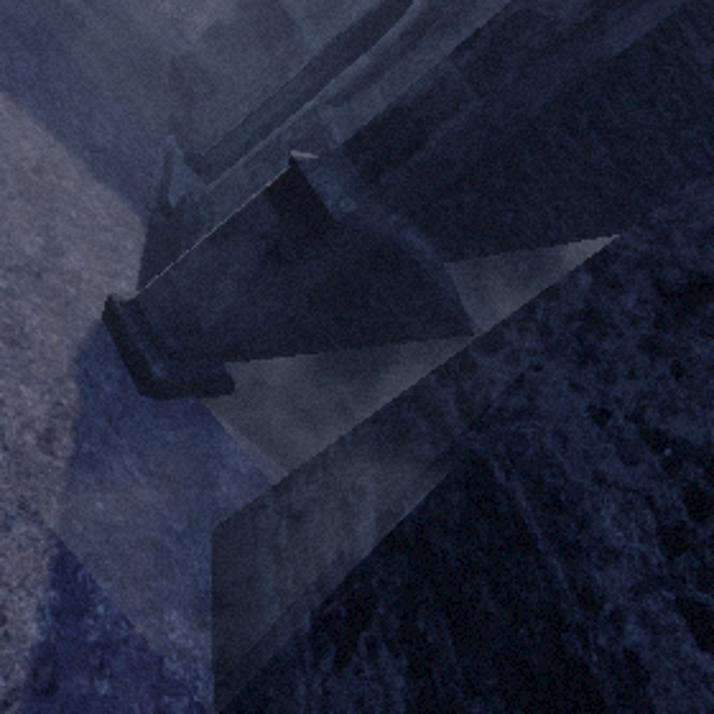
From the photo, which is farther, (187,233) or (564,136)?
(187,233)

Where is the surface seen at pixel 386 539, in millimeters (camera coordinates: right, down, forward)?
(149, 1088, 5594)

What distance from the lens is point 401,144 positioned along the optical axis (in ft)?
20.6

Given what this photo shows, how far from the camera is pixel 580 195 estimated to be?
775cm

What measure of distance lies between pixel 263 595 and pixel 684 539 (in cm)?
288

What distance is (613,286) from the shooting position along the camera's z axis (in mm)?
5580

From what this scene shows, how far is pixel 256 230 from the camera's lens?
656 cm

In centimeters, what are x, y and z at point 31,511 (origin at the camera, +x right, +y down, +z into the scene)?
(-207, 94, 527)

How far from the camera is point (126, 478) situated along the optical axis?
630 cm

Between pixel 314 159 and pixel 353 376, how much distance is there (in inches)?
99.1

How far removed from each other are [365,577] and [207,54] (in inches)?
403

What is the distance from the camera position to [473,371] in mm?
5983

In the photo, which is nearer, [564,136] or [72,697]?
[72,697]

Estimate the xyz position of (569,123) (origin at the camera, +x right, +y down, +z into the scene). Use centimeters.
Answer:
(188, -210, 727)

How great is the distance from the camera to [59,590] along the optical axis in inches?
202

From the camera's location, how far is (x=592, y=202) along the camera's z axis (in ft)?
25.7

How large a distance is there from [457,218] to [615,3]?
249 centimetres

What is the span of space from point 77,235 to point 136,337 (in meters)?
1.59

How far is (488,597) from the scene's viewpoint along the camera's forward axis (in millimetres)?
4865

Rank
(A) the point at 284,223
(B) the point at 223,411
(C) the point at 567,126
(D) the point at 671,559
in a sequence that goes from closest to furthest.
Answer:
(D) the point at 671,559
(A) the point at 284,223
(C) the point at 567,126
(B) the point at 223,411

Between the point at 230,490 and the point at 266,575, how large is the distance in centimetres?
146

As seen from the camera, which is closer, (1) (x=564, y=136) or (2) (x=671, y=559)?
(2) (x=671, y=559)

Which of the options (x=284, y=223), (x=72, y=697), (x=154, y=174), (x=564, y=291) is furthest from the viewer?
(x=154, y=174)
